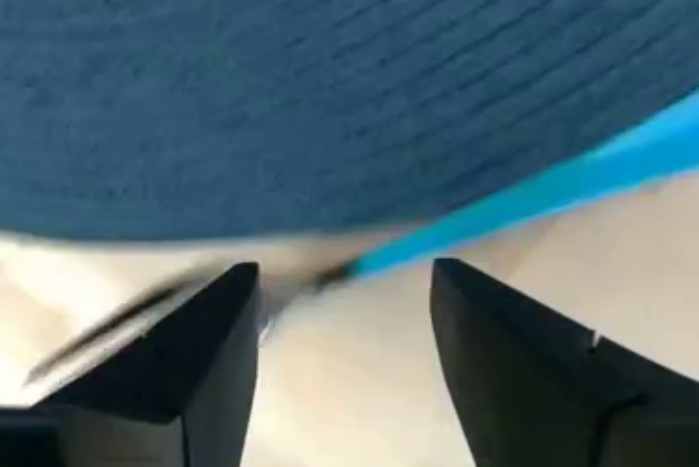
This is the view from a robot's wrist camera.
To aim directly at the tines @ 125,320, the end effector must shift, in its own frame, down.
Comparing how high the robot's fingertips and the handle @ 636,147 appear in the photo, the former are lower.
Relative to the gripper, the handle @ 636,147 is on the right.
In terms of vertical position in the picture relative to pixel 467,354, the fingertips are further up.
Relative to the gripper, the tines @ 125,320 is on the left.
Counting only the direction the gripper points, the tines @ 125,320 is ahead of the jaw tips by 33 mm.
